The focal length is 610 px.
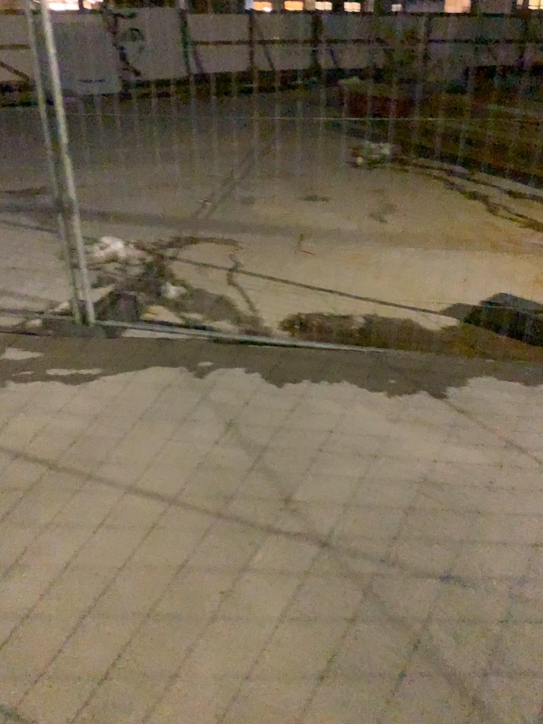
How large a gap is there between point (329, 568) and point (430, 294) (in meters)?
2.94

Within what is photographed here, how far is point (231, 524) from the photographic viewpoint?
2093 mm

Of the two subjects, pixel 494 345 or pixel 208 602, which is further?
pixel 494 345

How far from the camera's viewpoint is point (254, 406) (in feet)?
9.17

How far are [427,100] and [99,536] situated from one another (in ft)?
7.44

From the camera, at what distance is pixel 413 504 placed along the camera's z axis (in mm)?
2146

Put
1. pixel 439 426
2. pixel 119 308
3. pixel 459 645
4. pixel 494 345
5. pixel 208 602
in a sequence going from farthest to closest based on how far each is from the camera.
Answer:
pixel 119 308, pixel 494 345, pixel 439 426, pixel 208 602, pixel 459 645

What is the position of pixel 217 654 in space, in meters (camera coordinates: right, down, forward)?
(-0.14, 0.77, 1.63)

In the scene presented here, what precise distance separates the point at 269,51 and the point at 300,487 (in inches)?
76.9

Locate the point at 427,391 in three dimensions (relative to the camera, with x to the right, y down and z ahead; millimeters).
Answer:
(725, 139, 2847)

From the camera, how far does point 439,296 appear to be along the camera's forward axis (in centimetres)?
439

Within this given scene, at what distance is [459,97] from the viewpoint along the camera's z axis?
8.81ft

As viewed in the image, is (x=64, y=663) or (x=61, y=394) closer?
(x=64, y=663)

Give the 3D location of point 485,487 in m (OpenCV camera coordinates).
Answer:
(0.77, 0.45, 2.22)

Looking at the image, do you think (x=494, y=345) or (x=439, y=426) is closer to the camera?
(x=439, y=426)

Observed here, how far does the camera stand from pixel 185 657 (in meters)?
1.63

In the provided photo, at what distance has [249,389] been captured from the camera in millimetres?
2951

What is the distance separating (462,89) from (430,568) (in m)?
2.02

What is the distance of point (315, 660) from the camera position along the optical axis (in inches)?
63.0

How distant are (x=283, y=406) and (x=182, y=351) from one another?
87 centimetres

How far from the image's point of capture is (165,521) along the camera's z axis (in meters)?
2.12

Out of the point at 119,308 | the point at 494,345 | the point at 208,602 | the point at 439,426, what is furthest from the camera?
the point at 119,308

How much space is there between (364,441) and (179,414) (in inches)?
33.0
